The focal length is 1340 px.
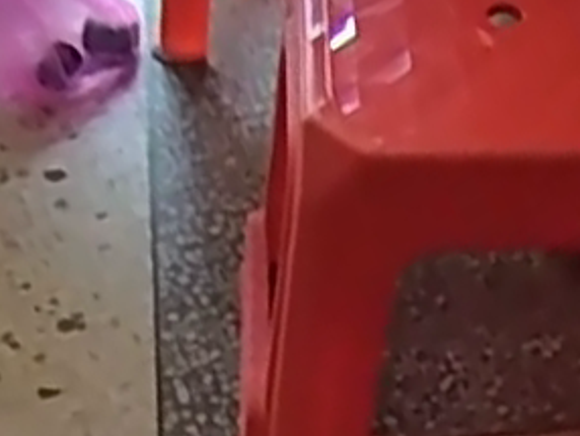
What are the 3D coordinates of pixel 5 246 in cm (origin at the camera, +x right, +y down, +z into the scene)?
(-27.5, 2.8, 131.8)

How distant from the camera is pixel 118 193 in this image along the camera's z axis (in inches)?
55.05

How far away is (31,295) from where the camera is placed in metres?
1.28

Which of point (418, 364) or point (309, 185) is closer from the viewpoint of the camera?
point (309, 185)

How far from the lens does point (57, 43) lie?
60.20 inches

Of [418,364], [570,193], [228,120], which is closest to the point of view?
[570,193]

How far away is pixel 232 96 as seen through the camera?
154.5 centimetres

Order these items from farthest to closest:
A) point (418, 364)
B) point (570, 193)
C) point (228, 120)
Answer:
point (228, 120)
point (418, 364)
point (570, 193)

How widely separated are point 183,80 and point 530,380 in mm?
558

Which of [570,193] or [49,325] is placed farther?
[49,325]

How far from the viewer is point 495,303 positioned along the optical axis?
1380 millimetres

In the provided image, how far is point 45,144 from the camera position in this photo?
1.44 meters

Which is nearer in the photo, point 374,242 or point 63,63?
point 374,242

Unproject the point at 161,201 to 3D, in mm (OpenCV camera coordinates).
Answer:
(-133, -16, 1402)

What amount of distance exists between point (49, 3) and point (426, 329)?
0.57 m

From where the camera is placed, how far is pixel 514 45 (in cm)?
92.0

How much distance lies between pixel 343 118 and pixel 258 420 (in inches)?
12.36

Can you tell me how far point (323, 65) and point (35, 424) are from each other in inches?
19.12

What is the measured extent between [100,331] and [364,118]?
0.52 m

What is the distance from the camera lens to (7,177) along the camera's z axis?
138.2 centimetres

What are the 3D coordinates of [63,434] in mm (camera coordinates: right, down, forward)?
(-201, 193, 1199)

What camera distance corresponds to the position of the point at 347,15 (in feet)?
3.03

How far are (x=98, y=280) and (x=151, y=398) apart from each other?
14.9 cm
